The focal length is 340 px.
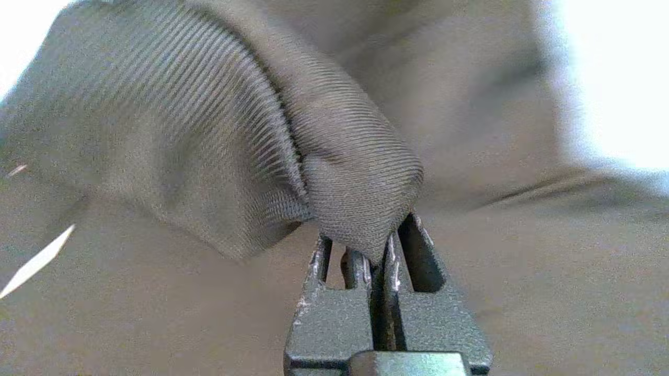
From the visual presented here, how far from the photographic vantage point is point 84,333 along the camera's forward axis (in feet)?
0.540

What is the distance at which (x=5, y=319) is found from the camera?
16.2 centimetres

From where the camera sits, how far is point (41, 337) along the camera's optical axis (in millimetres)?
162

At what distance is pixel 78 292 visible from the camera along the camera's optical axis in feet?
0.563

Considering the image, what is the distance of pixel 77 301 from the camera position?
16.9 cm

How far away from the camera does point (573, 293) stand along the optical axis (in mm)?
177

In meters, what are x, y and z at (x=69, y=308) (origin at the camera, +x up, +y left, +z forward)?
(-0.061, 0.136, 0.167)

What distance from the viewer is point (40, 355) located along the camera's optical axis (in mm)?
160

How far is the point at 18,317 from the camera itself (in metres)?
0.163

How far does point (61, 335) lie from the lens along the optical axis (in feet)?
0.535
